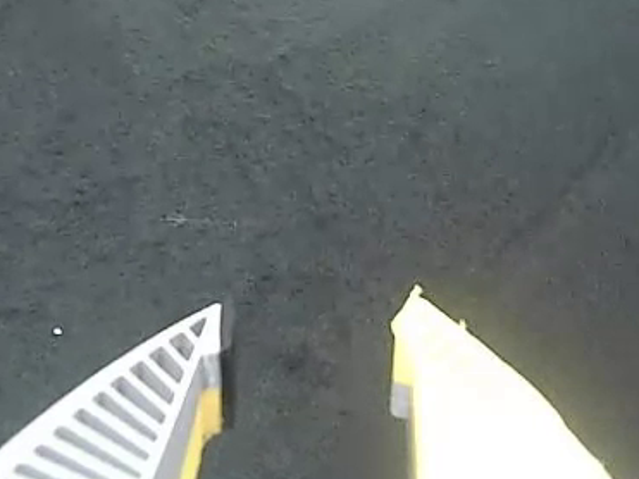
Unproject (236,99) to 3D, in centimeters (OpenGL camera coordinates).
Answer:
(-2.9, 5.0, -27.3)

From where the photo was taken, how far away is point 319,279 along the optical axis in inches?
9.81

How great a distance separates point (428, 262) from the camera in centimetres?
26.8

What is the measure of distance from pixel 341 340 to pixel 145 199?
0.245 ft

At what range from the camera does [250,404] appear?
0.728 ft

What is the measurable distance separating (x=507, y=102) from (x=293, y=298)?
0.450ft

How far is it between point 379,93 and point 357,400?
4.79 inches

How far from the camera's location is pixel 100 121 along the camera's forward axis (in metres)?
0.25

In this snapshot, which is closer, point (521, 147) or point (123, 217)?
point (123, 217)

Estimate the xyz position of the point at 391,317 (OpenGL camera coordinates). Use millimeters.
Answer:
(23, -25, -252)

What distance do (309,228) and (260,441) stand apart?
7.2cm

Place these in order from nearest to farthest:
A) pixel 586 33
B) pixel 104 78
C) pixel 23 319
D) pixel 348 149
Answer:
pixel 23 319 < pixel 104 78 < pixel 348 149 < pixel 586 33

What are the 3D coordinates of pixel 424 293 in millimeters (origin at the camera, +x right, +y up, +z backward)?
(34, -18, -261)

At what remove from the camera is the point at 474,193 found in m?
0.29

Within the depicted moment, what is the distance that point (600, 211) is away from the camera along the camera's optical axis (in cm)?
31.0

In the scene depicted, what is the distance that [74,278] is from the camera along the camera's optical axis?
22.0 cm

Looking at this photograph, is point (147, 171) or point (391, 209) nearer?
point (147, 171)

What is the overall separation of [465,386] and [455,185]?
0.610ft

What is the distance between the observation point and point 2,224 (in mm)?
220

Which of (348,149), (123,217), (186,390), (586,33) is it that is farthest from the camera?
(586,33)

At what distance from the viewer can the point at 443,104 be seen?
0.31 metres

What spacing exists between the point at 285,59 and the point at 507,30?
113mm

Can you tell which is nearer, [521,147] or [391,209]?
[391,209]
